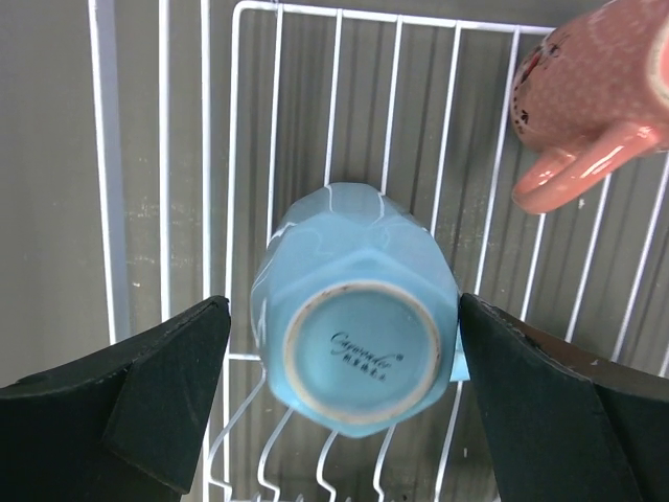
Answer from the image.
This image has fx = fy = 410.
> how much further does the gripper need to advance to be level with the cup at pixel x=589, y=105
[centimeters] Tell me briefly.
5.8 centimeters along the approach axis.
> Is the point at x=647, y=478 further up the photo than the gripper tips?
No.
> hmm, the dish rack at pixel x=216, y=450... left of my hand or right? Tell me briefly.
Hmm, left.
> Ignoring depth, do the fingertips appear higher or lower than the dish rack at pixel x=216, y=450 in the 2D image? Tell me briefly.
In the 2D image, the fingertips appear higher than the dish rack at pixel x=216, y=450.
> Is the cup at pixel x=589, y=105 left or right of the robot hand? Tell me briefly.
The cup at pixel x=589, y=105? right.
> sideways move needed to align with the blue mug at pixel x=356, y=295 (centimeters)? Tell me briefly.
0.4 centimeters to the right, more or less.
